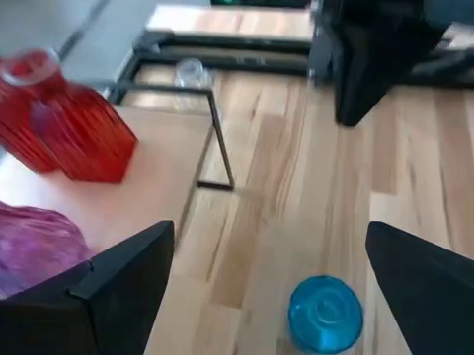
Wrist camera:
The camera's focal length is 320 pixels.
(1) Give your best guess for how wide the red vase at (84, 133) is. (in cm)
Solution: 5.4 cm
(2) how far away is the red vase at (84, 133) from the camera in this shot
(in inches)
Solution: 9.5 in
